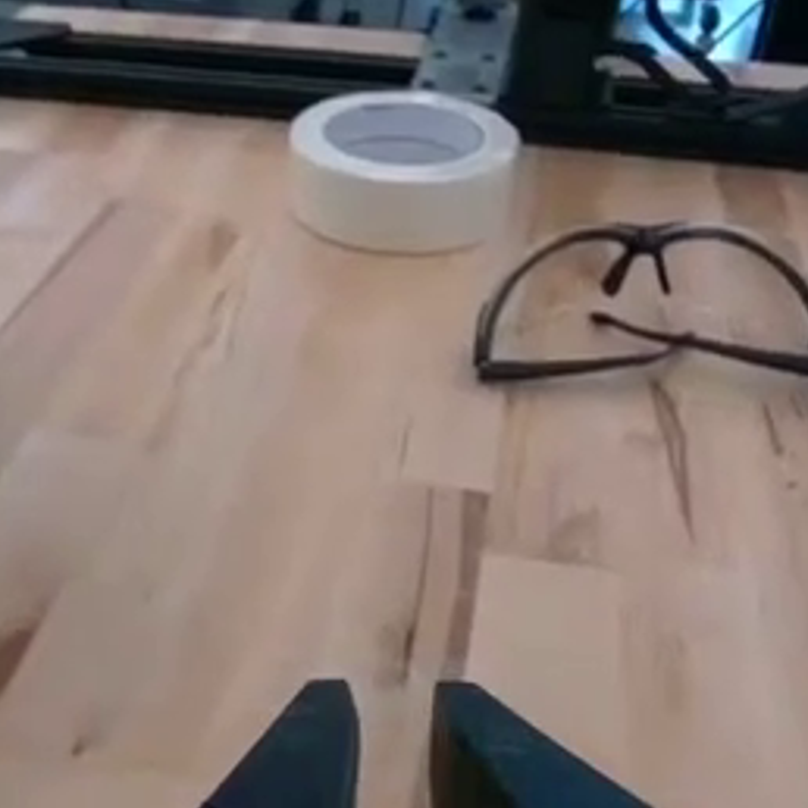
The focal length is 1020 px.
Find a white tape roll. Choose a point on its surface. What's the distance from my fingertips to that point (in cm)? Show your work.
Where the fingertips would meet: at (421, 733), depth: about 11.0 cm
White tape roll: at (399, 151), depth: about 52.8 cm
Ahead = object depth - fingertip depth = 52.8 - 11.0 = 41.8 cm
Right of the fingertips: about 2.7 cm
Down from the fingertips: about -22.9 cm
Distance = sqrt(ahead^2 + right^2 + down^2) = sqrt(41.8^2 + 2.7^2 + (-22.9)^2) = 47.7 cm
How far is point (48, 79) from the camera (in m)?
0.635
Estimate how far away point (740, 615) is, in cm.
32.4
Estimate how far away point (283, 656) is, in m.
0.309
